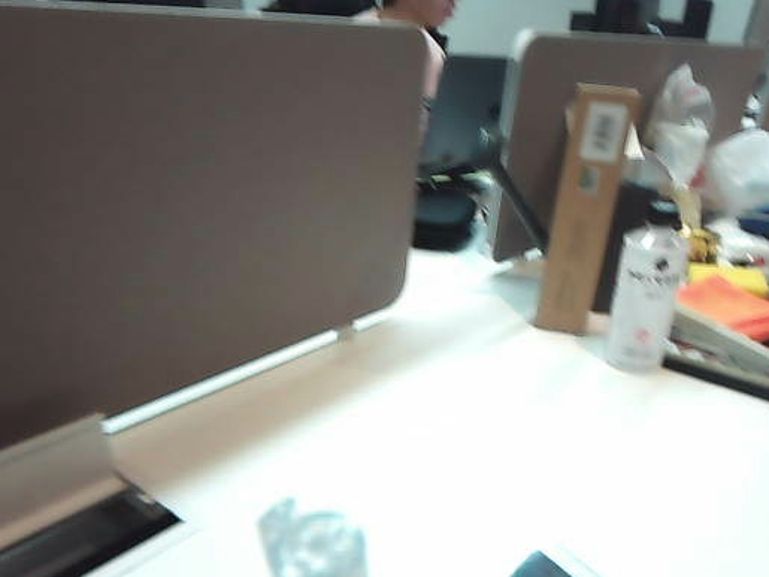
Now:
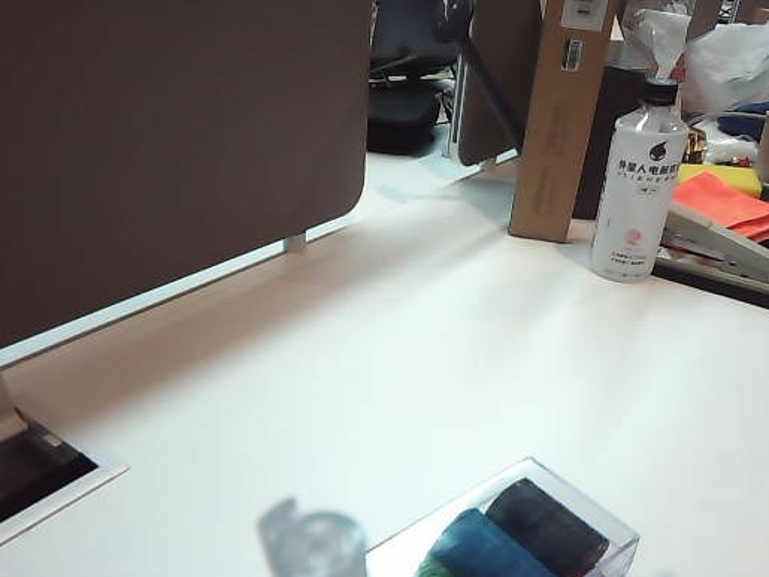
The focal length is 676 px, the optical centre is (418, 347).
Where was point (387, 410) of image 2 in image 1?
[419, 481]
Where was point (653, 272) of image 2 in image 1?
[662, 364]
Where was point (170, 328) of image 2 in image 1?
[241, 404]
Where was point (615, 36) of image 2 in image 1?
[635, 154]
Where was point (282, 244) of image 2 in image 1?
[335, 333]
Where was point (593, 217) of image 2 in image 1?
[608, 314]
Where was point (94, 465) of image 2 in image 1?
[180, 520]
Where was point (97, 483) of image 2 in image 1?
[181, 536]
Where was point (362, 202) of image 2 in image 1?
[404, 296]
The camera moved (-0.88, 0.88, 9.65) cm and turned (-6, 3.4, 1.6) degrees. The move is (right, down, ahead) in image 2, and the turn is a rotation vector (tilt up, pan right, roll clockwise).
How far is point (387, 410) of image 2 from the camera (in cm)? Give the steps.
Same point in image 1: (419, 481)
Lens distortion: small
Without the rotation = (419, 481) rotated by (6, -3.4, -1.6) degrees = (382, 409)
Shift in x = 382 - 387 = -5 px, too small to triangulate
Depth ≈ 48.1 cm
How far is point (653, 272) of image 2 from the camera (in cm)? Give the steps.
Same point in image 1: (662, 364)
Lens distortion: small
Without the rotation = (662, 364) rotated by (6, -3.4, -1.6) degrees = (618, 287)
Shift in x = 618 - 653 = -35 px
Pixels from centre = 618 - 418 = 200 px
Depth = (focal length · move right - pixels from centre · move ahead) / shift = (676 · (-0.88) - 200 · 9.65) / (-35) = (-594.88 - 1930) / (-35) = -2524.88 / (-35) = 72.1 cm
